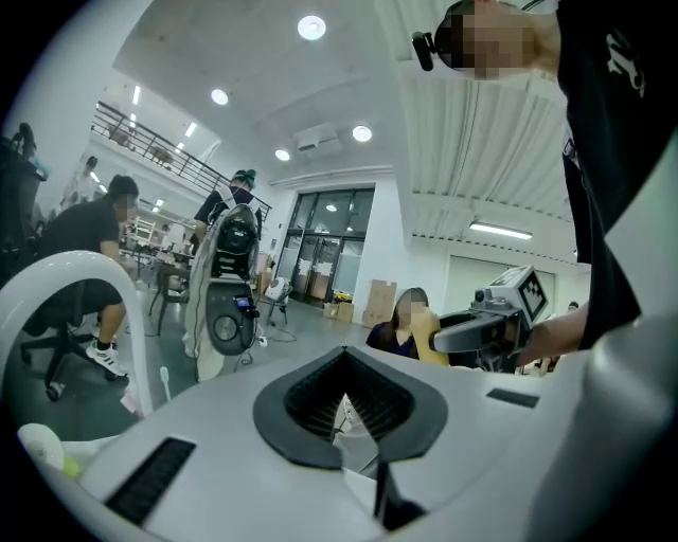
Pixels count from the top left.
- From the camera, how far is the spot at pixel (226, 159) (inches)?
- Looks like 175.7 in.
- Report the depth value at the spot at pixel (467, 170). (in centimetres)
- I'd say 153.1 cm.
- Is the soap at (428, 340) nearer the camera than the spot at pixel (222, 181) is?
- Yep.
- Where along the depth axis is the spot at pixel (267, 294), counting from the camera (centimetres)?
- The camera is 247.5 cm from the spot at pixel (267, 294).
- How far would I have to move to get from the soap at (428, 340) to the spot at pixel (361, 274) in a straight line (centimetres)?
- 433.9 cm or so.
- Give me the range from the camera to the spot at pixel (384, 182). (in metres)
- It's 4.797 m away.
